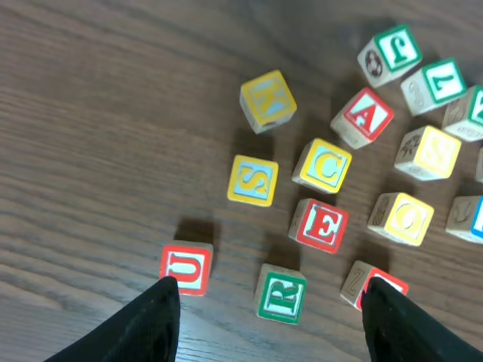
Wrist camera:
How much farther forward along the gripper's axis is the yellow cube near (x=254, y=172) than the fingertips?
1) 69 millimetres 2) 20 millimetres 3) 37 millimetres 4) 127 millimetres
4
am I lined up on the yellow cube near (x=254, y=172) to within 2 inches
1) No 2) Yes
2
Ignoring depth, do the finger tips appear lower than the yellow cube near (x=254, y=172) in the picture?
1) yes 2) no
1
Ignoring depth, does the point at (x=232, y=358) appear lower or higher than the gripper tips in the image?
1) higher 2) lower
2
